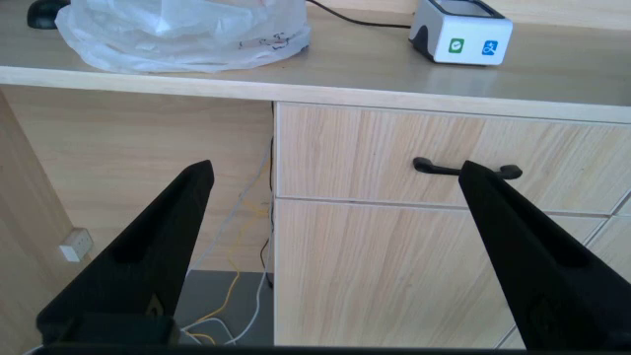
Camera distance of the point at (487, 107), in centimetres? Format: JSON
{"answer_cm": 32.2}
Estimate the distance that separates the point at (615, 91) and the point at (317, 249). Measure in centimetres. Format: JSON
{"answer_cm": 41.0}
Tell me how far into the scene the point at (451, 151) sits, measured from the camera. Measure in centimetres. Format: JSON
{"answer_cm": 36.1}
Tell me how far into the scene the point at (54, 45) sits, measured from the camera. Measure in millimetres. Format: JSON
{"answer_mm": 341}
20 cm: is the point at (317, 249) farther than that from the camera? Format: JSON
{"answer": true}
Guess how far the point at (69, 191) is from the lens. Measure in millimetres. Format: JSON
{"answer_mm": 960}
